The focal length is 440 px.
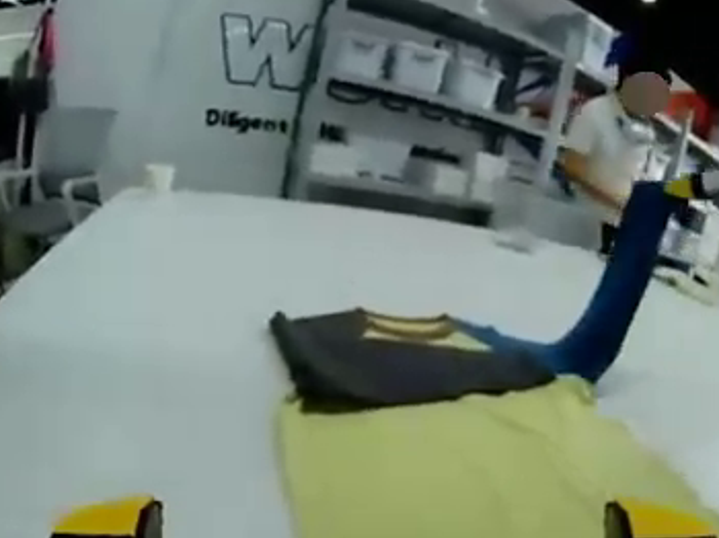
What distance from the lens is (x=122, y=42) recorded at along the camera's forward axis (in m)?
1.986

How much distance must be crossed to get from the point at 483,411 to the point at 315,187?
2479 millimetres

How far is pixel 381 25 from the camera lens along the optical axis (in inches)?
101.76

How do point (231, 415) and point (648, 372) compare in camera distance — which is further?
point (648, 372)

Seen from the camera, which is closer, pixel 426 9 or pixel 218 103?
pixel 426 9

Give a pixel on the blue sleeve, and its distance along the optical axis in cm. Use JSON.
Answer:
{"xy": [611, 313], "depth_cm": 45.0}

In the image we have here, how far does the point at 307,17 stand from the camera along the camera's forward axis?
8.080ft

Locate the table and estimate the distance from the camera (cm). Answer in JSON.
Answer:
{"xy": [97, 354], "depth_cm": 34.9}

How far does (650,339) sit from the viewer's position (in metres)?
0.678

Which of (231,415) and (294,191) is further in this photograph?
(294,191)

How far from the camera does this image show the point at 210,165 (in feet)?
8.552

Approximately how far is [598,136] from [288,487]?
1866mm

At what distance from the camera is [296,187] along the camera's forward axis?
89.35 inches

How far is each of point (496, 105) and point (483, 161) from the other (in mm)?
773

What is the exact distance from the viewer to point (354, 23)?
8.303ft

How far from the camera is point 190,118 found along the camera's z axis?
2.465 metres

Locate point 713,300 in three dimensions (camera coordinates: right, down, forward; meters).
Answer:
(1.281, 0.083, 1.201)

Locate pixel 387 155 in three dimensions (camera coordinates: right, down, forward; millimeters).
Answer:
(159, -687, 2563)

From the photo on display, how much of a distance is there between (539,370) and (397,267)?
356mm
